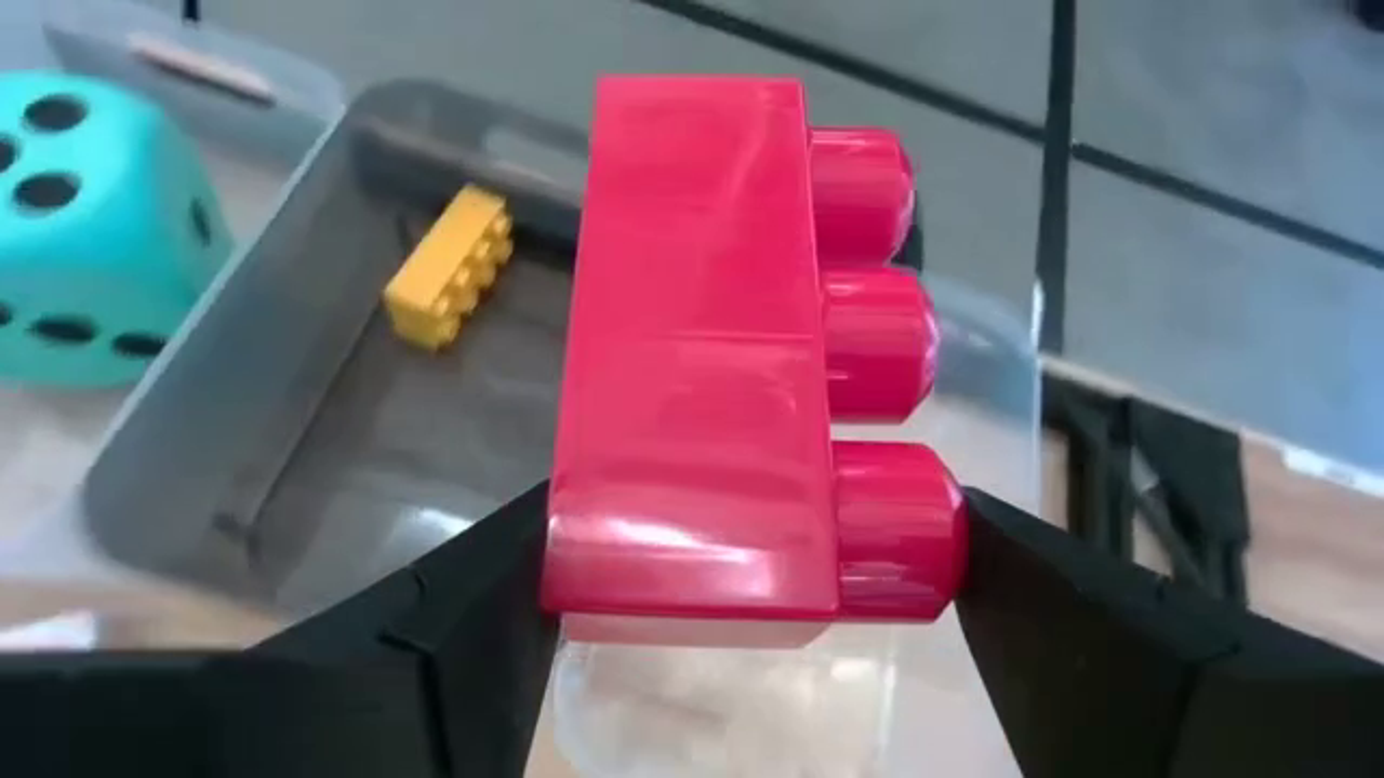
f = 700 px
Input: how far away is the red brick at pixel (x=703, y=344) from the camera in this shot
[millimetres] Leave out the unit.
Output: 100
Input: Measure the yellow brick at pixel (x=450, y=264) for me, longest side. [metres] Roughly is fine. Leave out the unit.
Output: 0.08
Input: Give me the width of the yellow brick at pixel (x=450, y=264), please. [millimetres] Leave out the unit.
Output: 36
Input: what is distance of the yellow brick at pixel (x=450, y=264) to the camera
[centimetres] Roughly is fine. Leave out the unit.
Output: 29
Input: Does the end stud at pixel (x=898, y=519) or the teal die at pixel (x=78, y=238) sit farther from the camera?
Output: teal die
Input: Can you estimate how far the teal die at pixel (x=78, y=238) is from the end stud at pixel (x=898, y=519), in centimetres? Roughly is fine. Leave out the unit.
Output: 25
